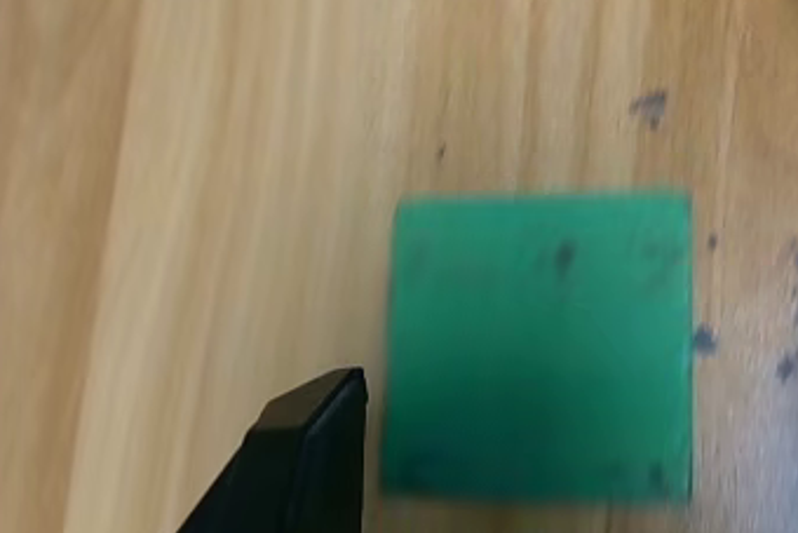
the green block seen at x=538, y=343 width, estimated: 5 cm
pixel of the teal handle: teal handle not visible
